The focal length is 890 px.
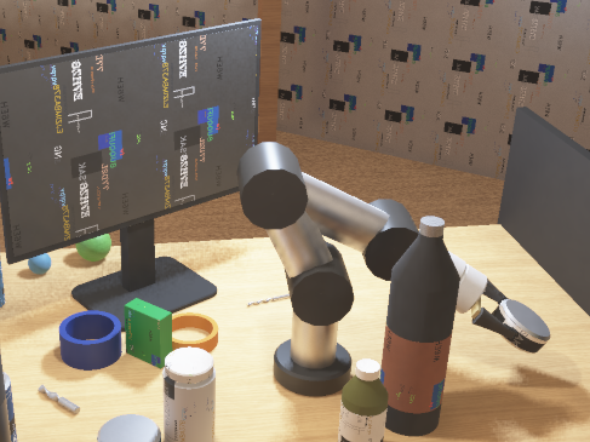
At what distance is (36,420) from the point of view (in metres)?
1.224

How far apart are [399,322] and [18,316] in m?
0.664

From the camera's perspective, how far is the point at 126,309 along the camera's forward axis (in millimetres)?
1347

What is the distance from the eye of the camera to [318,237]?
124.1 cm

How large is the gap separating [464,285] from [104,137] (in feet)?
1.935

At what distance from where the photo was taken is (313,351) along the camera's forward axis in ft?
4.287

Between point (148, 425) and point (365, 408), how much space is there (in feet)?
0.951

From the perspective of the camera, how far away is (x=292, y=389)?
1.316 metres

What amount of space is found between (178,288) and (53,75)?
0.463 metres

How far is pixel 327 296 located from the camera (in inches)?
49.20

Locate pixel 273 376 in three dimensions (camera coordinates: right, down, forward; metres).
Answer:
(-0.033, 0.237, 1.356)

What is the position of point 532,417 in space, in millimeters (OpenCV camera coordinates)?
(337, 281, 1307)

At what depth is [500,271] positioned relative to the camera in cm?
169.4

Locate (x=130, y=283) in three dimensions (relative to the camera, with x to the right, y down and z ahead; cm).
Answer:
(-28.7, 11.0, 152.7)

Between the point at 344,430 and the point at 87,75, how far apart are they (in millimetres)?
634

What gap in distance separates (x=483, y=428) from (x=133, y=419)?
0.491 meters

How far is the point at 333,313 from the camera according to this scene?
4.144 feet

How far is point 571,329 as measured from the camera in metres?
1.525
